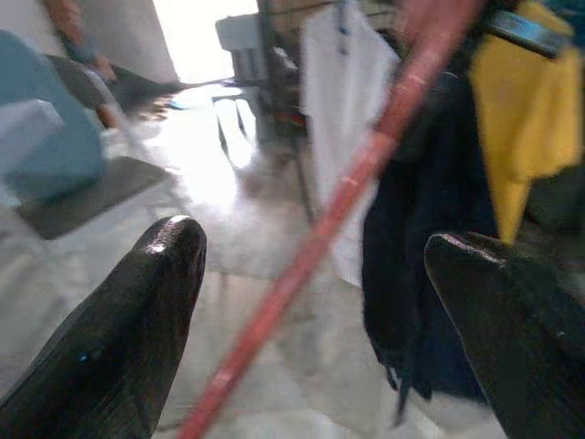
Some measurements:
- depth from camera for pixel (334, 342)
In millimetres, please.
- Maybe 984 millimetres.
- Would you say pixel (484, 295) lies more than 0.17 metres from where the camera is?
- no
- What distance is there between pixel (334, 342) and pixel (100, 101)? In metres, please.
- approx 0.969 metres
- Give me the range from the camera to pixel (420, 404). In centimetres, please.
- Somewhere near 84.9 centimetres.
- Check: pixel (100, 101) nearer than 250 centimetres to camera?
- yes
